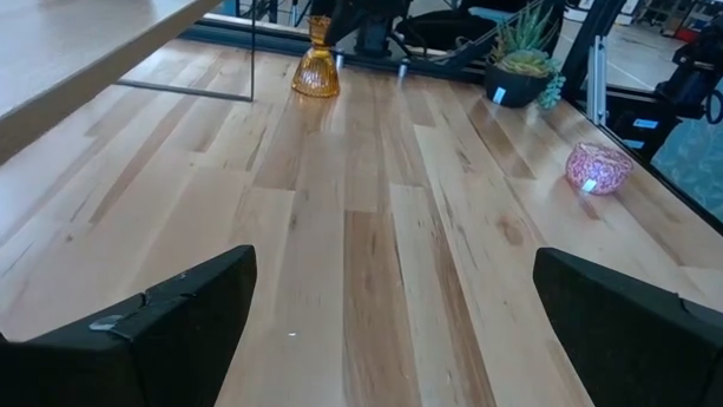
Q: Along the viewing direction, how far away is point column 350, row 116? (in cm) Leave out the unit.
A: 49.3
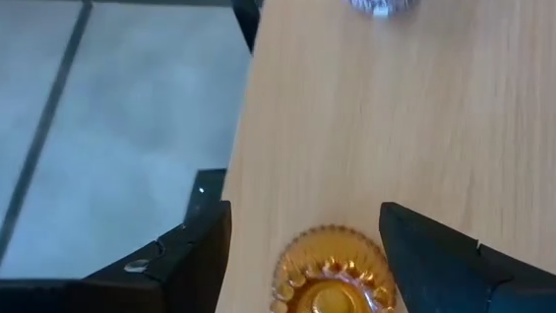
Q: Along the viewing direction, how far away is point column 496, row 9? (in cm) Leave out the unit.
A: 23.3
